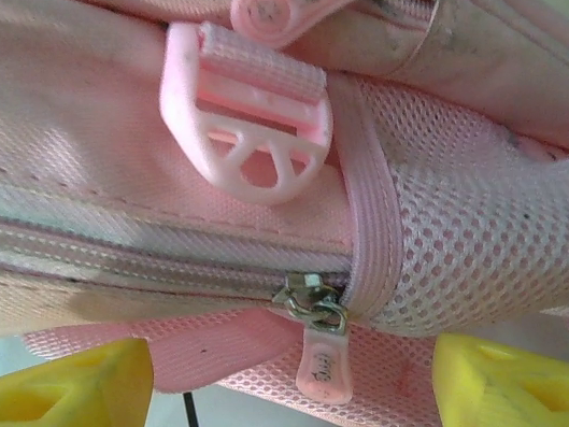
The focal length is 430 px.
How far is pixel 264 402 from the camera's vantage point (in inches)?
7.55

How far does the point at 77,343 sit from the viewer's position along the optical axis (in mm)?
116

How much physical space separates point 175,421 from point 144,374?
114 millimetres

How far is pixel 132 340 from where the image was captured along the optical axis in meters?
0.09

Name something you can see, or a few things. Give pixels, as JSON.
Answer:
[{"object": "pink strap buckle", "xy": [249, 132]}]

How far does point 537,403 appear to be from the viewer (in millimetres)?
63

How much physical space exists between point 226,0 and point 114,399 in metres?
0.08

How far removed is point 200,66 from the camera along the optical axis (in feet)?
0.25

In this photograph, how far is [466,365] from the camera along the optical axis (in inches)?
3.06

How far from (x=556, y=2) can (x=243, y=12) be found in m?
0.44

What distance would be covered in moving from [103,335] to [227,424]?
9.5 cm

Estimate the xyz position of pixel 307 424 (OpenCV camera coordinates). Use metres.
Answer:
(0.010, 0.090, 0.184)

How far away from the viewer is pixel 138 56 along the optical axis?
84 mm

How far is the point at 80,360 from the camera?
0.260 ft

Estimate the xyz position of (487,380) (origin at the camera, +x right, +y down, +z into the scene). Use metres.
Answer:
(0.033, 0.027, 0.070)
